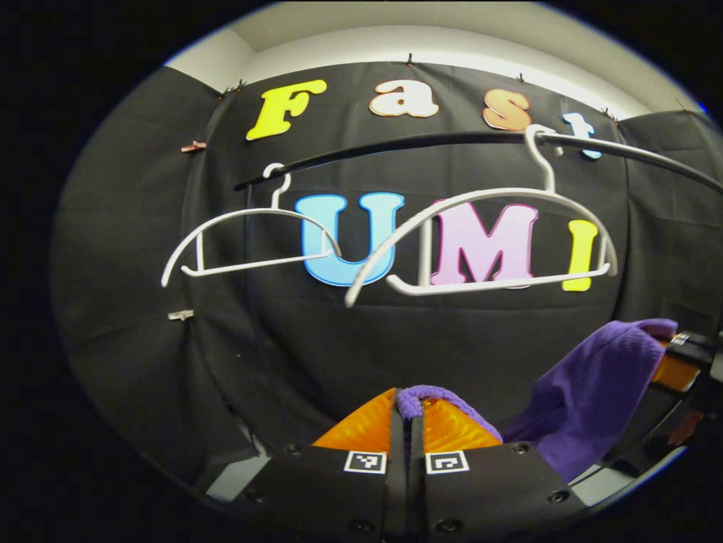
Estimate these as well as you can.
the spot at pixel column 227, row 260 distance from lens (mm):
789
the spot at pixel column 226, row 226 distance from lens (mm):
766
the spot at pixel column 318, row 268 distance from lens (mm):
730
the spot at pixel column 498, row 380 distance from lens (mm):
670
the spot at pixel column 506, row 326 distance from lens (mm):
643
